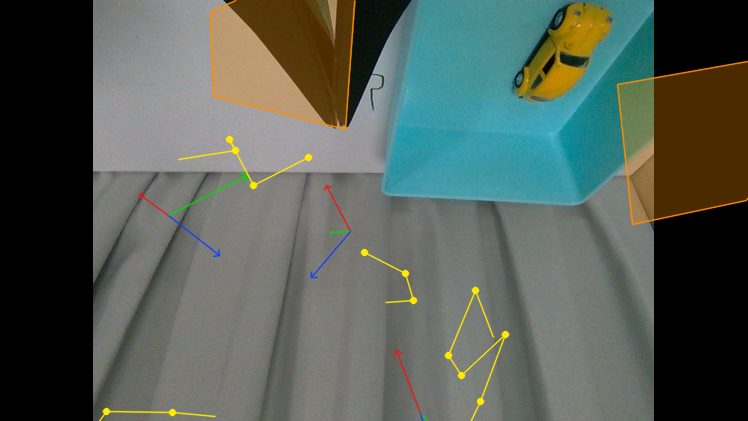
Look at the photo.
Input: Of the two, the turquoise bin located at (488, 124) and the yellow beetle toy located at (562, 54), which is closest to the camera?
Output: the yellow beetle toy
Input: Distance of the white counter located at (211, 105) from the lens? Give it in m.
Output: roughly 0.447 m
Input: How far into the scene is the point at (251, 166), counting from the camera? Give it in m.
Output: roughly 0.553 m
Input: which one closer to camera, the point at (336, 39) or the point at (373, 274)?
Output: the point at (336, 39)
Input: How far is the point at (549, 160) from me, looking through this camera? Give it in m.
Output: roughly 0.456 m
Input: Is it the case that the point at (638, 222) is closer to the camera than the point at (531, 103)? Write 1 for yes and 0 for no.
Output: 0
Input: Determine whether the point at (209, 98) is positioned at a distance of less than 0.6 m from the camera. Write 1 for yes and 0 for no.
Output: 1
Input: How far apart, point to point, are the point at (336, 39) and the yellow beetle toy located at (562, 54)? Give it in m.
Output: roughly 0.335 m
